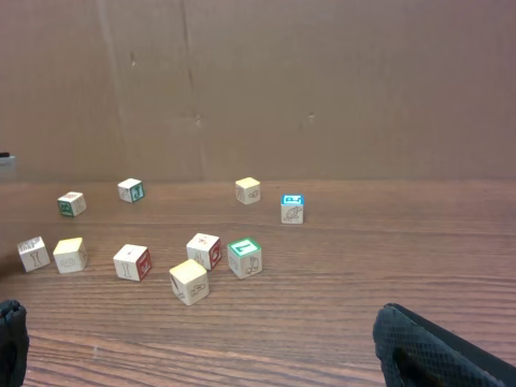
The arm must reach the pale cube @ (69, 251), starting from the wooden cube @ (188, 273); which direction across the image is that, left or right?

Left

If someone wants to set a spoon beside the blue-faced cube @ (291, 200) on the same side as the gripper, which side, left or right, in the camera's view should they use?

Left

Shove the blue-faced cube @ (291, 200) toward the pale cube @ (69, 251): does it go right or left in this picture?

Left

